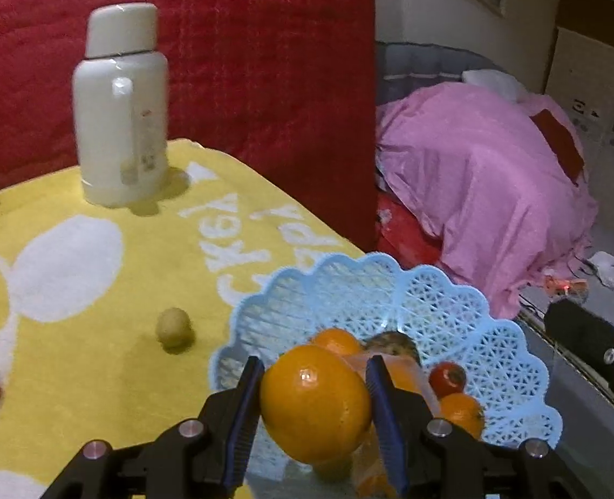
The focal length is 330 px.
Compared with the point at 247,168, is the point at 525,446 farther from the camera? no
what depth is the point at 498,310 at
(in inches) about 35.1 inches
Please report the distance between the lens and the point at 384,129. (in inches) about 52.7 inches
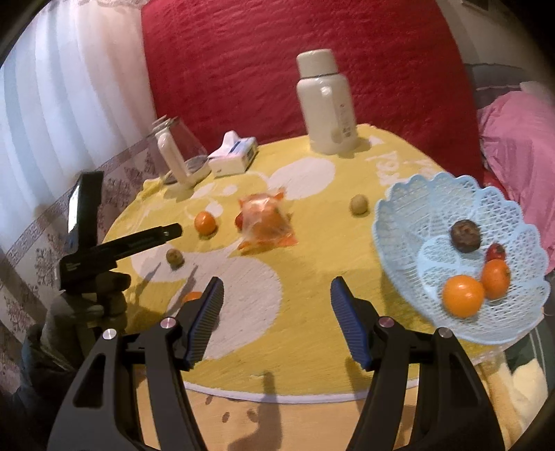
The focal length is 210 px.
Compared with the point at 445,208, is the point at 426,108 farther from the camera? yes
what depth is the point at 125,106 at
(in inches) about 28.8 inches
Please report the distance between the lens and the point at 148,102. (in inches) about 35.2 inches
